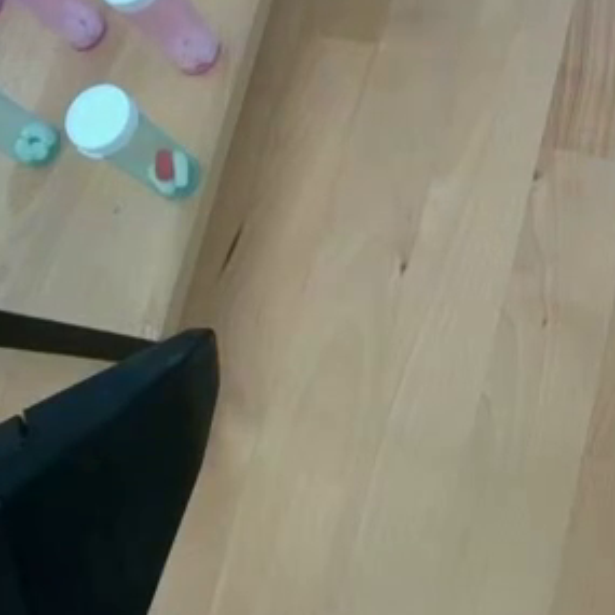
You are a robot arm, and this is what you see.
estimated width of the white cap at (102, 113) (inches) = 1.0
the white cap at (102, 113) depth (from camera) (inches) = 10.2
